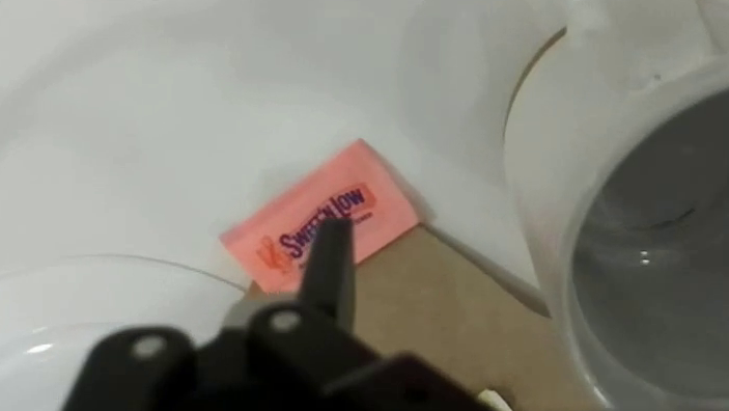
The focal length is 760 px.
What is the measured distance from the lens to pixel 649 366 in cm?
18.1

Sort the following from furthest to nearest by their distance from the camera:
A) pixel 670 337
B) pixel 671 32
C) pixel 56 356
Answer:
pixel 56 356
pixel 670 337
pixel 671 32

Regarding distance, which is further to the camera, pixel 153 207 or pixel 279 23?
pixel 153 207

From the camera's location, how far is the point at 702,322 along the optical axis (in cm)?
20.6

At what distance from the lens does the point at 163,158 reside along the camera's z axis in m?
0.259

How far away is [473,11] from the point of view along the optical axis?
237 mm

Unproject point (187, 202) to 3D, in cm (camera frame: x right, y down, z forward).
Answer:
(-6.0, -0.1, 26.5)

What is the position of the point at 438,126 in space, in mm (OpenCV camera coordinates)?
(25, -27, 252)

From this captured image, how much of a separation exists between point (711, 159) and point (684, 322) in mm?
58

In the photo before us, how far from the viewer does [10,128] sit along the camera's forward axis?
25.6 cm

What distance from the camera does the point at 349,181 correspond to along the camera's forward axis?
0.258 metres

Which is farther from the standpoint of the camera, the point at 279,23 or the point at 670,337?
the point at 279,23

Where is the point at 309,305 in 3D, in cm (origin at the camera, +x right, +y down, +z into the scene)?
(-0.9, 1.6, 12.4)

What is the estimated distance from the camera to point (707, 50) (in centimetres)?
13.9

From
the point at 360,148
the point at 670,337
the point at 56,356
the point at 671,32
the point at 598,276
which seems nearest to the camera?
the point at 671,32

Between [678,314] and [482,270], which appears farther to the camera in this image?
[482,270]

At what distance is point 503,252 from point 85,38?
156 millimetres

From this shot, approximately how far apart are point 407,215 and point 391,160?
0.065ft

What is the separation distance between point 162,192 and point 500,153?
4.55 inches

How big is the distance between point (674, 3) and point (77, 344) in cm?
23.5

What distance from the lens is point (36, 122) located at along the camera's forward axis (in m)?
0.255

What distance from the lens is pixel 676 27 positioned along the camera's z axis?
5.42 inches

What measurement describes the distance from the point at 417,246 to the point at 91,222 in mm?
112
